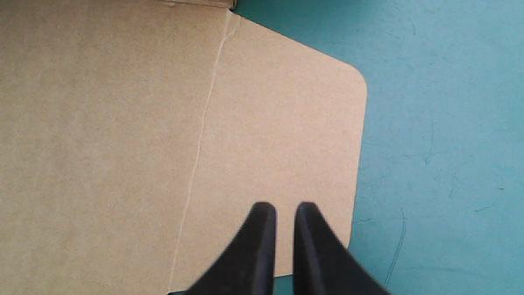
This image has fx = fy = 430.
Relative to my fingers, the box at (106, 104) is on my left.
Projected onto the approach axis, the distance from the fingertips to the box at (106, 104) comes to seventeen centimetres.
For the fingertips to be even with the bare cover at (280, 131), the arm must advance fifteen centimetres.
